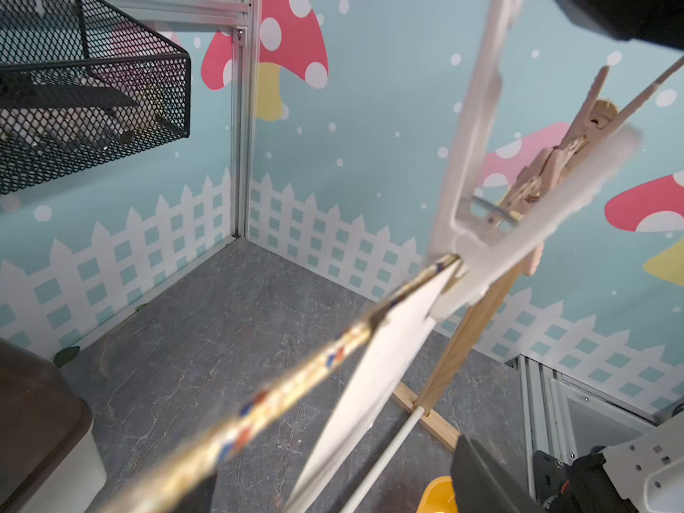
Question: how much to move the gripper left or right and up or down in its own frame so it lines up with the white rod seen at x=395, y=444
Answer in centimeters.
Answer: Move 9.6 centimeters to the right and 33.8 centimeters down.

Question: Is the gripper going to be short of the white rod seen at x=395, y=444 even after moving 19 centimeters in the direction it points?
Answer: yes

